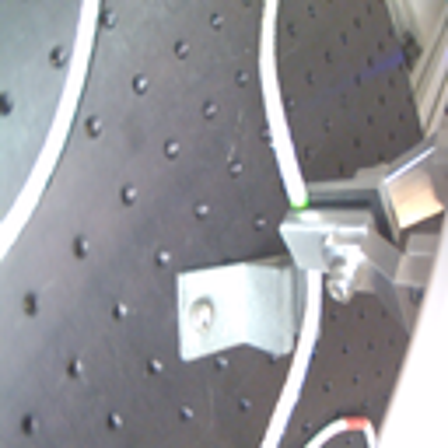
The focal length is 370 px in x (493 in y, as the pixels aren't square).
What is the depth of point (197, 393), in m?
0.163
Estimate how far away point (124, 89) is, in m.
0.143
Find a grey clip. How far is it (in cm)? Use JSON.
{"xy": [246, 313], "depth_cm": 17.5}
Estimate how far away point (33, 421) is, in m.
0.120
